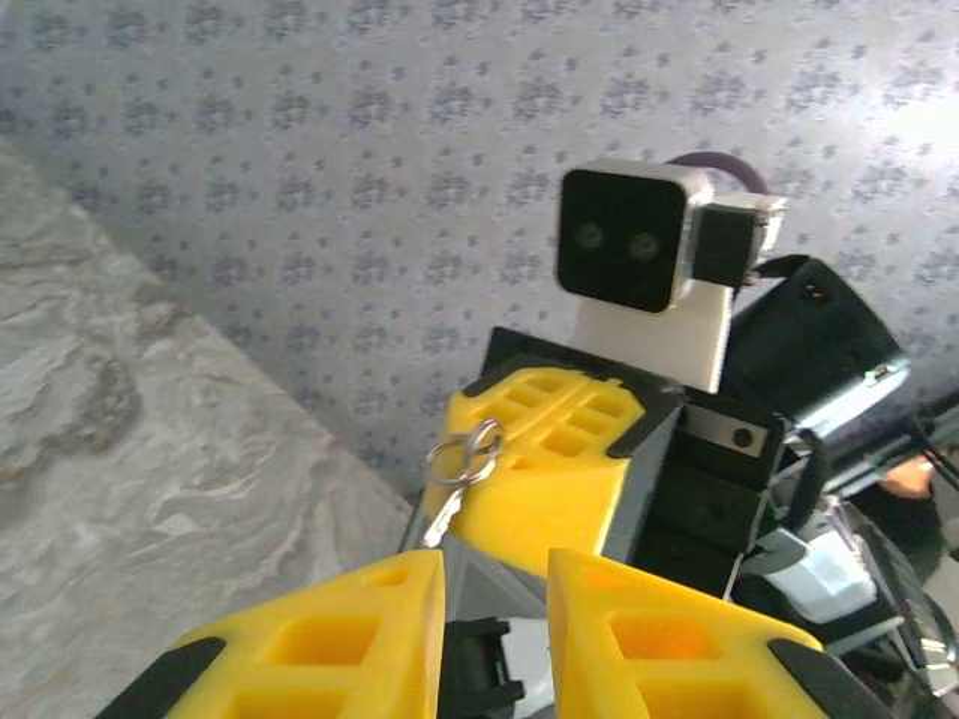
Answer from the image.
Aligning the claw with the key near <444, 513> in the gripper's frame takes 0.8 centimeters left and 0.2 centimeters up.
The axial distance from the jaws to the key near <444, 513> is 1.3 centimeters.
